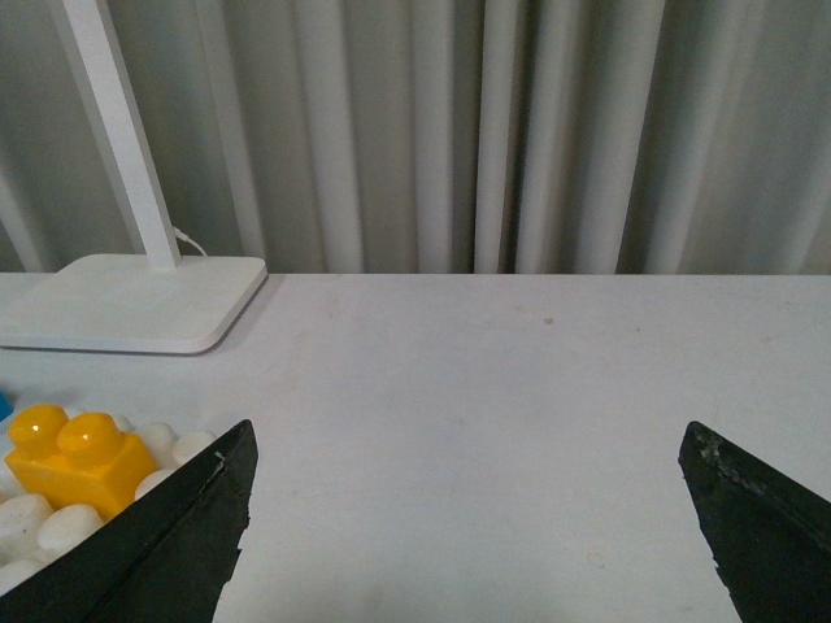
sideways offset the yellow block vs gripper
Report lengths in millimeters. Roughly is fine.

The off-center distance of the yellow block from the gripper centerline is 174 mm to the left.

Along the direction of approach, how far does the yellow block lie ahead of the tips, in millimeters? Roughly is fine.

To be level with the yellow block, the gripper must still advance 107 mm.

